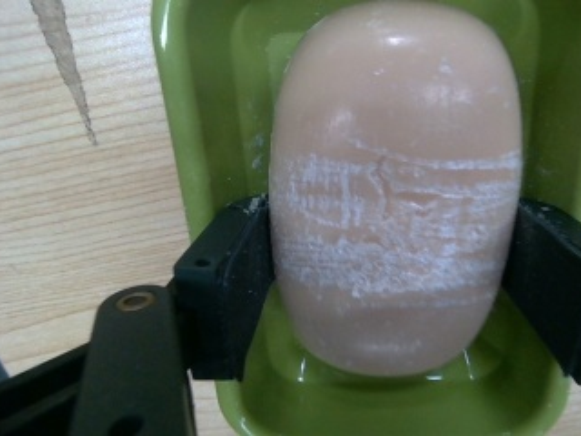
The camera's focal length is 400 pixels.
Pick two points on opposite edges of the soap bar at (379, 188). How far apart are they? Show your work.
Real span: about 4.9 cm
Edge pixels: (271, 188), (518, 188)
Span in pixels = 518 - 271 = 247 px
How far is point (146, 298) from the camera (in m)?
0.066
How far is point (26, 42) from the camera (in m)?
0.112
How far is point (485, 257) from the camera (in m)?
0.079
